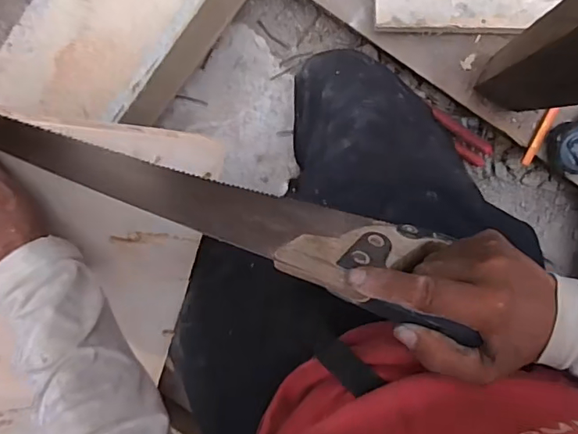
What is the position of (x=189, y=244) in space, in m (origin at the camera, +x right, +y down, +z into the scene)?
(-0.101, 0.028, 0.562)

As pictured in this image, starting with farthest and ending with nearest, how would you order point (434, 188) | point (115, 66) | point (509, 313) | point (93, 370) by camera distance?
point (115, 66) > point (434, 188) > point (93, 370) > point (509, 313)

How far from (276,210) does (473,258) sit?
0.17m

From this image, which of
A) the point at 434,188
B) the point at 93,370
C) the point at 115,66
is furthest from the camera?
the point at 115,66

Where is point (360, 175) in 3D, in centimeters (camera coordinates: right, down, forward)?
(7.4, -4.2, 52.2)

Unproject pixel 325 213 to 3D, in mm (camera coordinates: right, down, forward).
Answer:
(32, -3, 439)

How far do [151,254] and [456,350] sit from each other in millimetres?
339

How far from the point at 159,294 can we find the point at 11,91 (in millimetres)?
334

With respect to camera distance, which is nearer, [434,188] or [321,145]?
[434,188]

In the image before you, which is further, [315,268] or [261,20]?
[261,20]

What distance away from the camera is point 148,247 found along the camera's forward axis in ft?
1.78

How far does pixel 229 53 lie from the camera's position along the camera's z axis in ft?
2.36

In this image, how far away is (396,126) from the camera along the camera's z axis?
0.52 metres

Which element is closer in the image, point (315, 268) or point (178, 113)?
point (315, 268)

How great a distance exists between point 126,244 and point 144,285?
6.3cm

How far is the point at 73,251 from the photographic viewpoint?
18.57 inches

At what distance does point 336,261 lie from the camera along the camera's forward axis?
1.136ft

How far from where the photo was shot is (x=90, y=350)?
0.42 m

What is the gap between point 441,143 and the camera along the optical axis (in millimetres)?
538

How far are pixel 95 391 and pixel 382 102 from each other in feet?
1.21

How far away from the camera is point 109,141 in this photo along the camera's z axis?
1.525 ft

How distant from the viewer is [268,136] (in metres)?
0.73

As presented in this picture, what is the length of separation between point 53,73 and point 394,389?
0.57 m
